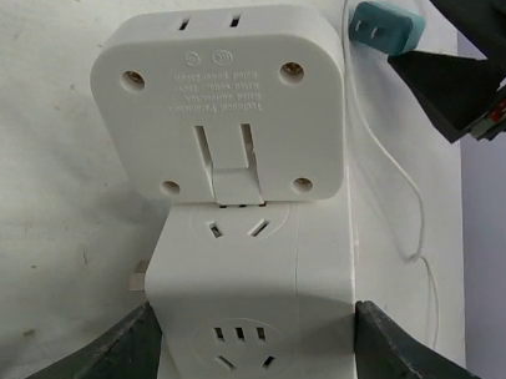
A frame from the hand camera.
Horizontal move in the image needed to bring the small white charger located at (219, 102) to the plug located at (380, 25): right.
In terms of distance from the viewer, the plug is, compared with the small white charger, farther.
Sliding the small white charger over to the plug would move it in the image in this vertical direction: up.
